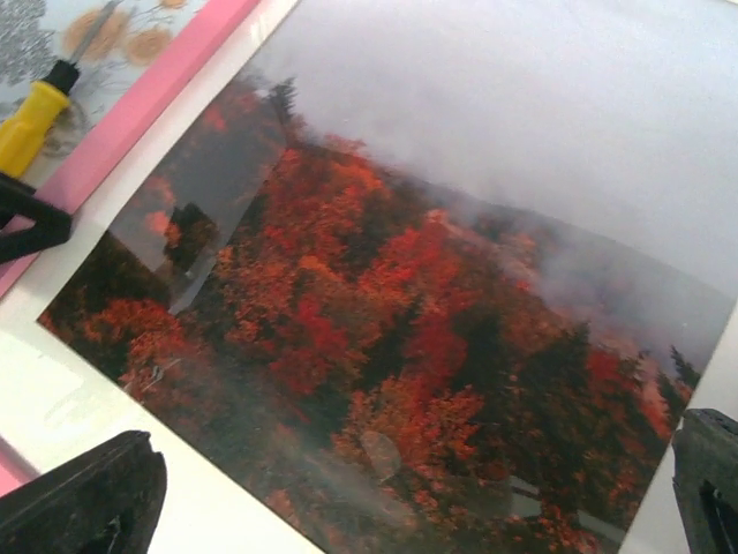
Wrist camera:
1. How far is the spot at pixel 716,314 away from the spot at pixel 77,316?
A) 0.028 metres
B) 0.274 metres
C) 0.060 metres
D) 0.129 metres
B
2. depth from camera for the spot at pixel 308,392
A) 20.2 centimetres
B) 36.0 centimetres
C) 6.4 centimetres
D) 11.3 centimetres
A
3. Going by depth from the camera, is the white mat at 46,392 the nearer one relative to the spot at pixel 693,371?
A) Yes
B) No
B
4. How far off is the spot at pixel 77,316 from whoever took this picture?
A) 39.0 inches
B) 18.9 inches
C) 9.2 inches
C
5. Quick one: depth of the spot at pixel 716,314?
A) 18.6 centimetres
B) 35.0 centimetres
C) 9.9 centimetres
A
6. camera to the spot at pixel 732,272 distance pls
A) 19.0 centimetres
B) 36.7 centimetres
A
